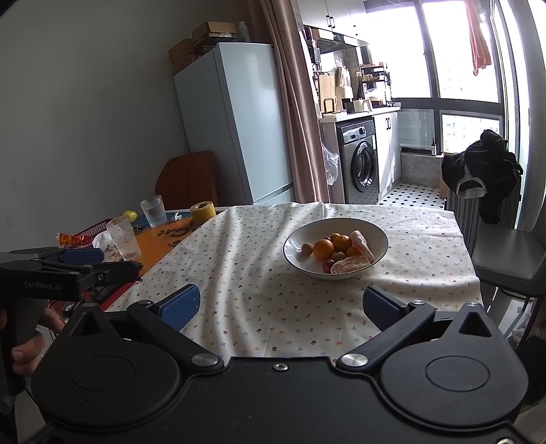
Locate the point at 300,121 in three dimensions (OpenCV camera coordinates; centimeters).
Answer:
(11.5, -59.8, 138.2)

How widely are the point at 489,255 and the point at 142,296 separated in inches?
48.15

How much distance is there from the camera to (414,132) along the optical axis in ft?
8.384

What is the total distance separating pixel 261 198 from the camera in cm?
138.2

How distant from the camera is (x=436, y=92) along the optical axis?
2091 mm

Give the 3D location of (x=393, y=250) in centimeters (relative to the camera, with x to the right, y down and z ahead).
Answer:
(23.3, 5.3, 48.9)

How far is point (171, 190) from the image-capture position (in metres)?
1.416

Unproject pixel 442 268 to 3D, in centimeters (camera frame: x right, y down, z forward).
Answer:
(30.5, 8.1, 40.4)

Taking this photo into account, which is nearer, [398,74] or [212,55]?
[212,55]

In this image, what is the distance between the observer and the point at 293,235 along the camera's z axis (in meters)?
0.554

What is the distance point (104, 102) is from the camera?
106.6 cm

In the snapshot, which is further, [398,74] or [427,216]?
[398,74]

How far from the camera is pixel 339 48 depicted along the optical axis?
207.2 centimetres

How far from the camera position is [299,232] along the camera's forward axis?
0.563 meters

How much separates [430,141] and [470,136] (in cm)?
51.5

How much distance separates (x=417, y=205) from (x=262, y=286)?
2243 mm

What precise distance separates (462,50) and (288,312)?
2924mm

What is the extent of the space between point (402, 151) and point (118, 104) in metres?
2.874

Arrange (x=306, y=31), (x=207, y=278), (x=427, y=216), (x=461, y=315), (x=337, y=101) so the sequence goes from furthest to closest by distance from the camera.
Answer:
(x=337, y=101) > (x=306, y=31) > (x=427, y=216) > (x=207, y=278) > (x=461, y=315)

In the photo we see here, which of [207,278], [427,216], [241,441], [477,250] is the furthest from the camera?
[477,250]

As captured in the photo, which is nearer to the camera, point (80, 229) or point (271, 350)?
point (271, 350)

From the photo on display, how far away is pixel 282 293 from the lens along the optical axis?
444mm

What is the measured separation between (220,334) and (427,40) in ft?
10.070
